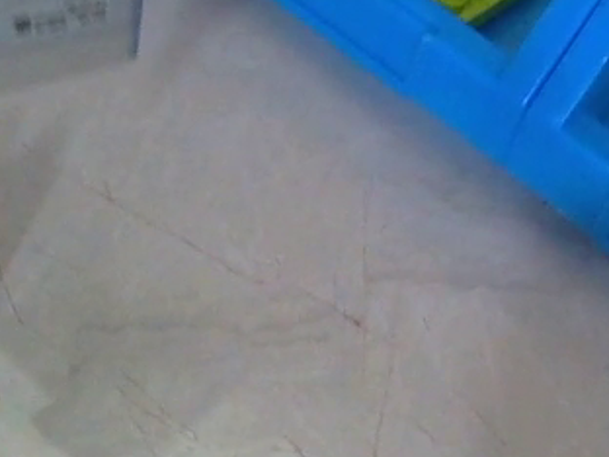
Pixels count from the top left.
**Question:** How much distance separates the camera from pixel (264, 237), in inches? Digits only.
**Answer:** 10.7

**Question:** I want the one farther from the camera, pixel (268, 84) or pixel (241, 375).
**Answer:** pixel (268, 84)

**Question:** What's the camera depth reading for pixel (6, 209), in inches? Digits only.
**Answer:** 10.6

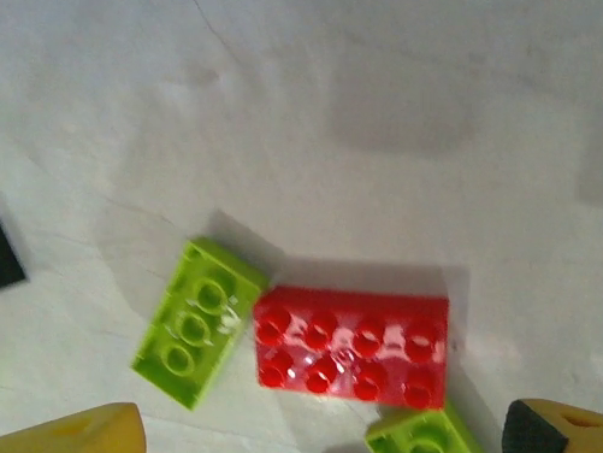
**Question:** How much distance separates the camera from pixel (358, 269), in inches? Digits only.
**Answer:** 6.4

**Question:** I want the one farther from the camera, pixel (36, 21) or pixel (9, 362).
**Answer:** pixel (9, 362)

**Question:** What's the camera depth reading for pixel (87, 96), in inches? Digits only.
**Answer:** 7.2

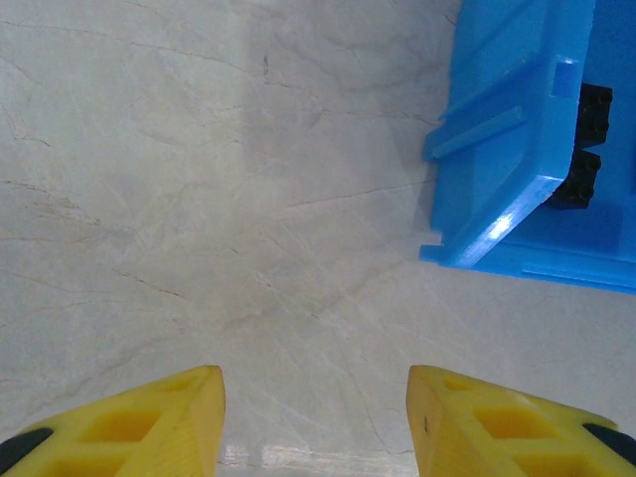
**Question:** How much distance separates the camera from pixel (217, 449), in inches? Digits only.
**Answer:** 3.4

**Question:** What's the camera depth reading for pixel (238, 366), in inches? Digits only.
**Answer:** 8.8

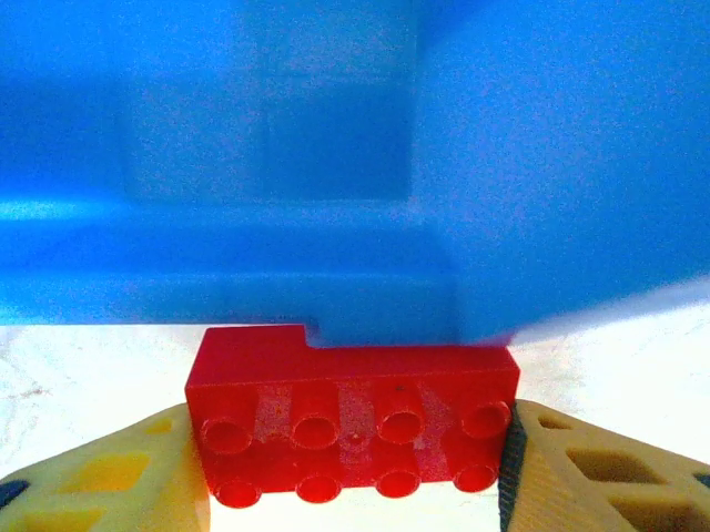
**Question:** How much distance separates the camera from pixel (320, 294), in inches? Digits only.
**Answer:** 3.6

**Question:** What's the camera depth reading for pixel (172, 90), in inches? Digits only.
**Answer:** 4.7

